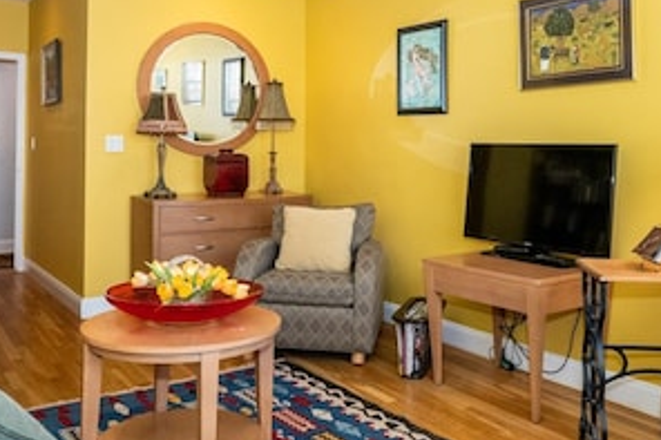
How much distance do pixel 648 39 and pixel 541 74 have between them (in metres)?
0.58

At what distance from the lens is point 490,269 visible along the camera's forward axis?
10.2 ft

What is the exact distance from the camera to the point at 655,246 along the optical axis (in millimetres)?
2444

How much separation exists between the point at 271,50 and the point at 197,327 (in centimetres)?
340

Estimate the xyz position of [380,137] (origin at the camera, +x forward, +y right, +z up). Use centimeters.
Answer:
(456, 35, 57)

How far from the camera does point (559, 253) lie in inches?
129

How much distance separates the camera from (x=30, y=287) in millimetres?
5791

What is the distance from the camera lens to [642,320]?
306 cm

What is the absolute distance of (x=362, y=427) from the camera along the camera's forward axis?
285cm

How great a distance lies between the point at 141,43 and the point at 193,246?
4.84 ft

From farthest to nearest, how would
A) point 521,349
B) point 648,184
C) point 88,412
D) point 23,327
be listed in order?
point 23,327 → point 521,349 → point 648,184 → point 88,412

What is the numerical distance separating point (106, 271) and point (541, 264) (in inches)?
117

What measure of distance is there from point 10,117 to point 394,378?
6014 millimetres

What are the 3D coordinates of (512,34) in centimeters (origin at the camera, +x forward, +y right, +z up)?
(359, 99, 101)

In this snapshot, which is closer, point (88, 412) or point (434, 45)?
point (88, 412)

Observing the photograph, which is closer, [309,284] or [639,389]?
[639,389]

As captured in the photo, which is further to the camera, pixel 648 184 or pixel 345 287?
pixel 345 287

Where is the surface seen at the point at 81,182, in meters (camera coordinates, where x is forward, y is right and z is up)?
(4.64, -1.70, 0.27)

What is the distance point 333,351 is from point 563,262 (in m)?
1.34

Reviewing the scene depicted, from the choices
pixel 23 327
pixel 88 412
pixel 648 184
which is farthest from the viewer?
pixel 23 327

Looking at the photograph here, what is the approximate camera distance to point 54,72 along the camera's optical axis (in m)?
5.30

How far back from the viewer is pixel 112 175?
4.67 metres

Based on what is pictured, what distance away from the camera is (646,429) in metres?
2.85
